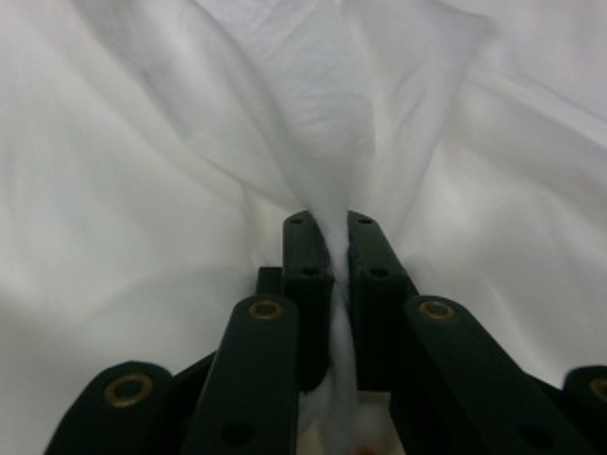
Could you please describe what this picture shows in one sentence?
A black two-fingered gripper is pinching a fold of soft white fabric, which fills the rest of the view.

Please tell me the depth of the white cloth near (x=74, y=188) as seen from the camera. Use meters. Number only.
0.163

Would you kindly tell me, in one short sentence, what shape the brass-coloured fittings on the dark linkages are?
They are round, like small rings.

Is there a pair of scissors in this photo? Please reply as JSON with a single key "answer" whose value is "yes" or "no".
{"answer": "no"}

